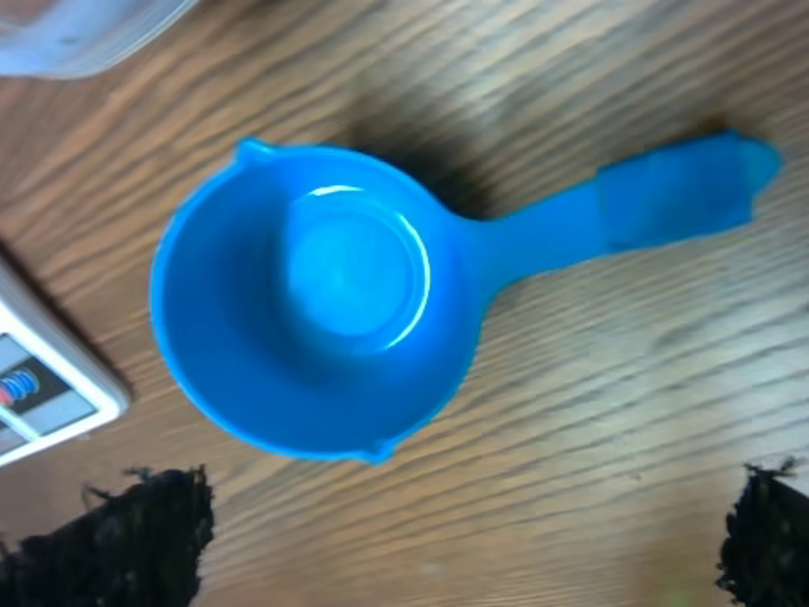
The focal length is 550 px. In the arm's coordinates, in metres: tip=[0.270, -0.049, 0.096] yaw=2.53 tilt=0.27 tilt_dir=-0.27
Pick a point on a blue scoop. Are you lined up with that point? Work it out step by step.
Blue scoop: at (326, 280)
Spot straight below the gripper: (557, 256)
Offset right in the picture: about -0.070 m
Offset up in the picture: about -0.004 m
Picture right, in the arm's axes = (cos(yaw), sin(yaw)) = (cos(2.53), sin(2.53)) = (-0.819, 0.574)
Picture up, in the arm's axes = (-sin(yaw), cos(yaw)) = (-0.574, -0.819)
Move = offset right * picture right + offset up * picture up = -0.070 * (-0.819, 0.574) + (-0.004) * (-0.574, -0.819) = (0.060, -0.037) m
Goal = tip + move = (0.270, -0.049) + (0.060, -0.037) = (0.330, -0.086) m
Distance to move = sqrt(0.060^2 + (-0.037)^2) = 0.070 m
Lined up (within 0.02 m)? 0.070 >= 0.02, so no
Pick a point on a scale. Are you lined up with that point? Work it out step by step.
Scale: at (31, 393)
Spot straight below the gripper: (557, 256)
Offset right in the picture: about -0.256 m
Offset up in the picture: about -0.099 m
Picture right, in the arm's axes = (cos(yaw), sin(yaw)) = (cos(2.53), sin(2.53)) = (-0.819, 0.574)
Picture up, in the arm's axes = (-sin(yaw), cos(yaw)) = (-0.574, -0.819)
Move = offset right * picture right + offset up * picture up = -0.256 * (-0.819, 0.574) + (-0.099) * (-0.574, -0.819) = (0.266, -0.066) m
Goal = tip + move = (0.270, -0.049) + (0.266, -0.066) = (0.536, -0.115) m
Distance to move = sqrt(0.266^2 + (-0.066)^2) = 0.274 m
Lined up (within 0.02 m)? 0.274 >= 0.02, so no
